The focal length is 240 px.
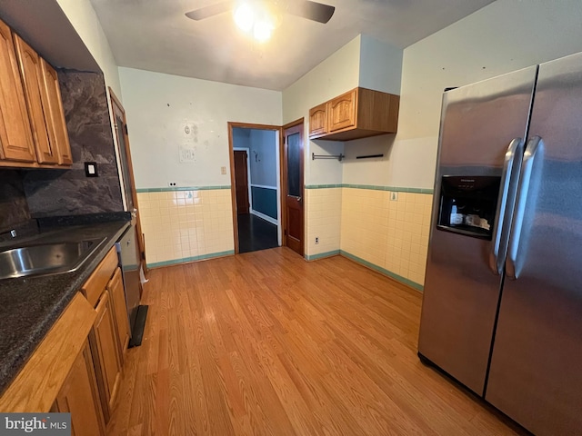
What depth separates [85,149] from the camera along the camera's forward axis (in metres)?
2.02

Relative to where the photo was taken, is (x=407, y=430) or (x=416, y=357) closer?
(x=407, y=430)

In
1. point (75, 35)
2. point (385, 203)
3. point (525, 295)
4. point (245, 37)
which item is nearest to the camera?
point (525, 295)

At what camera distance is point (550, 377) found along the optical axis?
108cm

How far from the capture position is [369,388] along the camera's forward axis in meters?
1.46

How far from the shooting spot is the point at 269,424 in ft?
4.14

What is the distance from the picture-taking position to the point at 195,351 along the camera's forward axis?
176 cm

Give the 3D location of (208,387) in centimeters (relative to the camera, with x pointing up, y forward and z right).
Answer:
(-106, 148, -51)

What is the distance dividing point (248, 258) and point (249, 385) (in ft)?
7.29

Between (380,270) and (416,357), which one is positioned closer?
(416,357)

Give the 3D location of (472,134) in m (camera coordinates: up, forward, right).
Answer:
(0.44, 1.24, 0.95)

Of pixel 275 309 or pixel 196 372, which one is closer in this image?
pixel 196 372

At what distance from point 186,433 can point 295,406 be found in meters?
0.58

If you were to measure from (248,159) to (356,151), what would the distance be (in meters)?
4.22

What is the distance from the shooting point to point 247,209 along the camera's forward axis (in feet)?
23.1

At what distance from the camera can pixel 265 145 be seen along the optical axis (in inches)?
224

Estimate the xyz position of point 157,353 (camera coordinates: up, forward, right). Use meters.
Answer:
(-1.00, 1.74, -0.98)

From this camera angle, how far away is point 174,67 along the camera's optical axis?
284cm

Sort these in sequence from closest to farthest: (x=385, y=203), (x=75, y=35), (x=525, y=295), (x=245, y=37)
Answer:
(x=525, y=295), (x=75, y=35), (x=245, y=37), (x=385, y=203)

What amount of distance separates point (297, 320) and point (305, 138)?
2.33 m

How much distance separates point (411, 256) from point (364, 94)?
179cm

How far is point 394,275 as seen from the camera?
2.82 meters

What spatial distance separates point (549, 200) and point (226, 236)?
3.41m
